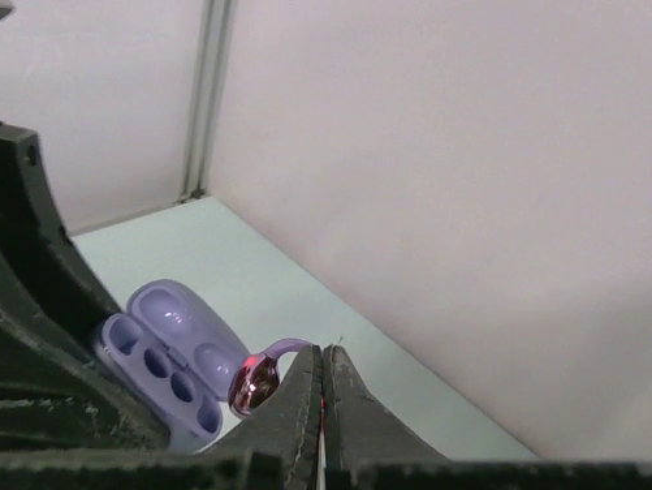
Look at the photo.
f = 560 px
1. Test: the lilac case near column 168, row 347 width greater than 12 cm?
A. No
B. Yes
A
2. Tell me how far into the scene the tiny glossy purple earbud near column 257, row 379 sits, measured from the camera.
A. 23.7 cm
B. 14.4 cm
B
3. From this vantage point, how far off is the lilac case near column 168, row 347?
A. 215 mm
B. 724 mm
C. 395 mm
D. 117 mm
A
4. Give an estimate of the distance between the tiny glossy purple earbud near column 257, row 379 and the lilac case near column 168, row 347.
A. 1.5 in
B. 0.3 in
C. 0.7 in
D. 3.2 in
D
